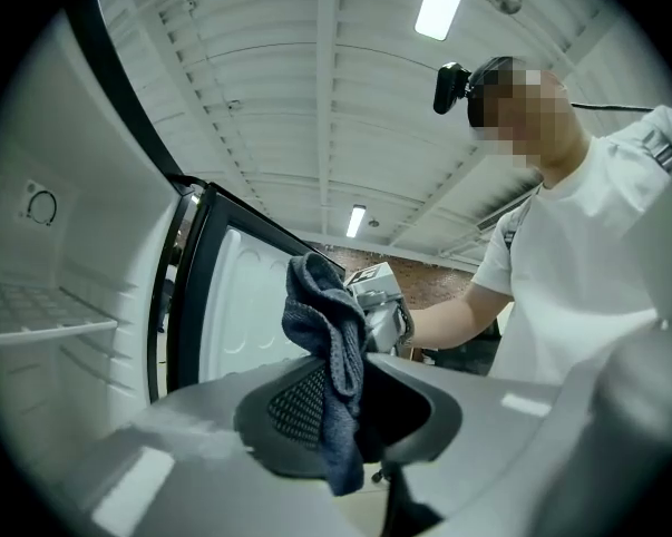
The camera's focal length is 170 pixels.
The surface at x=359, y=289 from the surface at x=294, y=194, distance? (Unit: meters) Roughly is fine. Leave out the unit.
3.2

The surface at x=492, y=225 from the surface at x=415, y=386, distance? (Unit: meters) Roughly is fine. Leave out the unit.
3.4

The surface at x=448, y=215 from the surface at x=486, y=173, distance? (Unit: meters) Roughly is fine. Leave out the unit.
1.0

